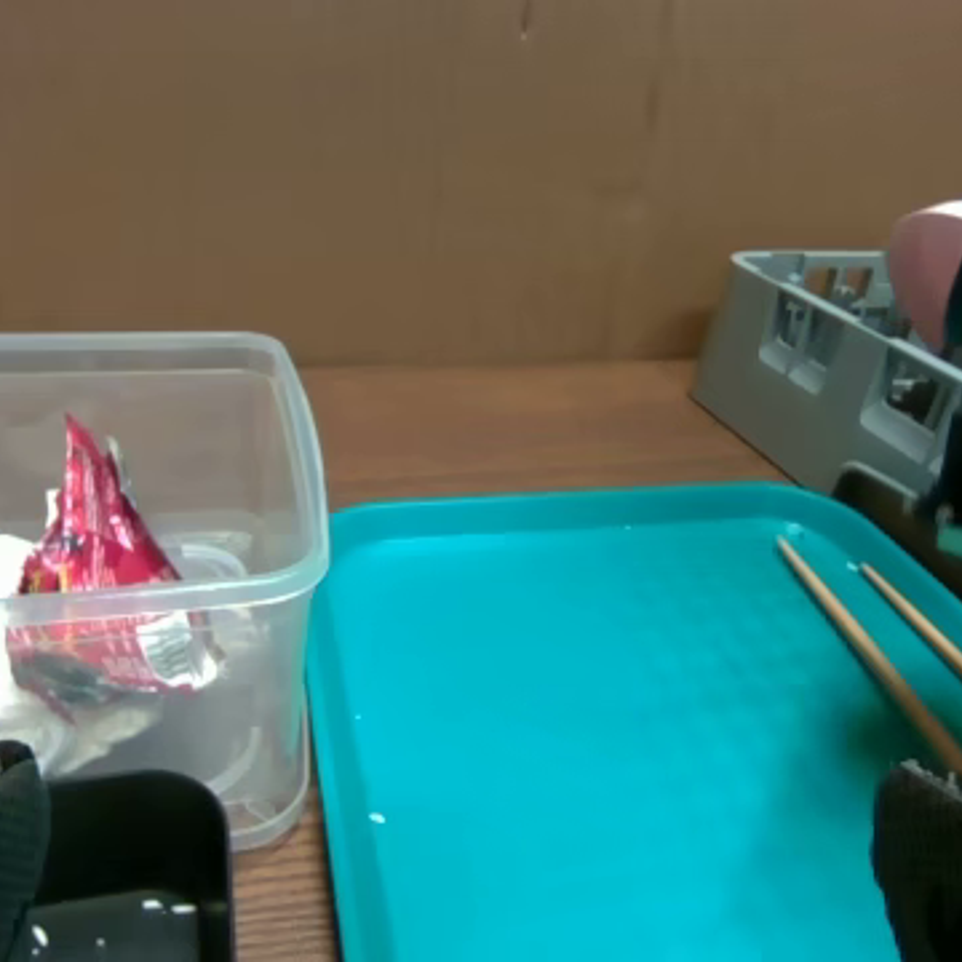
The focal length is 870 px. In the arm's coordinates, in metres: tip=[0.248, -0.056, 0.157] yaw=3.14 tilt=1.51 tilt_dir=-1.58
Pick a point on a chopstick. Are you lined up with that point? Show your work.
Chopstick: at (939, 645)
Where the gripper would land if lowered straight down: below the picture
Offset right in the picture ≈ 0.232 m
Offset up in the picture ≈ 0.237 m
Picture right, in the arm's axes = (cos(yaw), sin(yaw)) = (cos(3.14), sin(3.14)) = (-1.000, 0.002)
Picture up, in the arm's axes = (-sin(yaw), cos(yaw)) = (-0.002, -1.000)
Move = offset right × picture right + offset up × picture up = 0.232 × (-1.000, 0.002) + 0.237 × (-0.002, -1.000) = (-0.232, -0.237) m
New position = tip + move = (0.248, -0.056) + (-0.232, -0.237) = (0.016, -0.293) m
Length of the move = √((-0.232)² + (-0.237)²) = 0.332 m
Lined up (within 0.02 m)? 0.332 ≥ 0.02, so no
